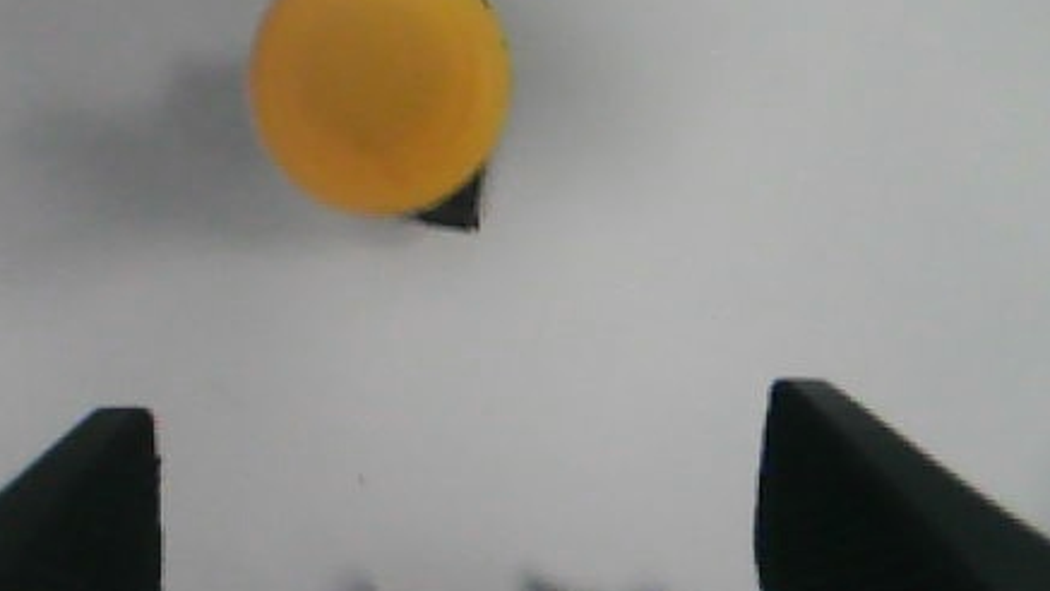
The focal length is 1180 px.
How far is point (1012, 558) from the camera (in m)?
0.081
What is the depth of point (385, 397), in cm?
24.5
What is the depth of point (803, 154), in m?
0.243
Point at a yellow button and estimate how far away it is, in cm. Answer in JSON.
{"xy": [380, 54], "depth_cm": 17.4}
